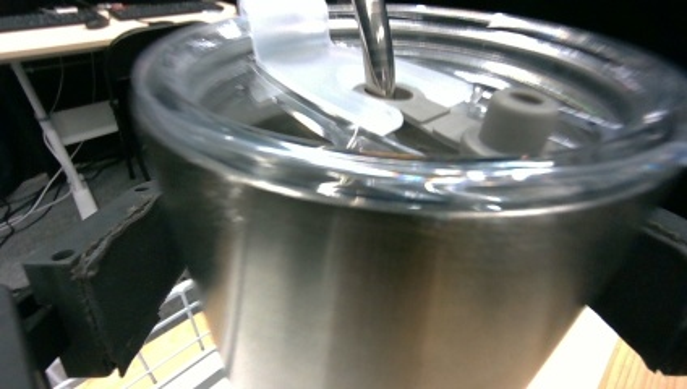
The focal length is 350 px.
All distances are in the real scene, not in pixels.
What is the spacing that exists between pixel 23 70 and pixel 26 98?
0.655ft

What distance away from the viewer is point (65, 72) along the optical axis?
5.128ft

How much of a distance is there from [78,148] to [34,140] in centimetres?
17.3

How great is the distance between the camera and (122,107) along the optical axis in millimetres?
1299

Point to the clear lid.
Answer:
[405, 154]

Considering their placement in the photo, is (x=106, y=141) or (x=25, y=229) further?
(x=106, y=141)

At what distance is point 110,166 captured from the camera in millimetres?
1855

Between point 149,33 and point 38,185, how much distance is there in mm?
1155

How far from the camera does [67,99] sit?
1.619 metres

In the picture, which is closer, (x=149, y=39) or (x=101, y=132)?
(x=149, y=39)

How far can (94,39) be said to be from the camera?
1.140m

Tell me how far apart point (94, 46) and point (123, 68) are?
0.326 ft

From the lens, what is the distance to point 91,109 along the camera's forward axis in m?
1.555

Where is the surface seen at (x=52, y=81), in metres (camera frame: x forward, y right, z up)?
(1.540, -1.285, 0.499)

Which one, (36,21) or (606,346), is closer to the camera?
(606,346)

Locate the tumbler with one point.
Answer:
[389,268]

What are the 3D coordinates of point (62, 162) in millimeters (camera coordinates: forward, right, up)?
(1512, -1220, 139)

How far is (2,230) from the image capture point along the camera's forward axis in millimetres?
1485

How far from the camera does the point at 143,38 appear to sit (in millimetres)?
1138
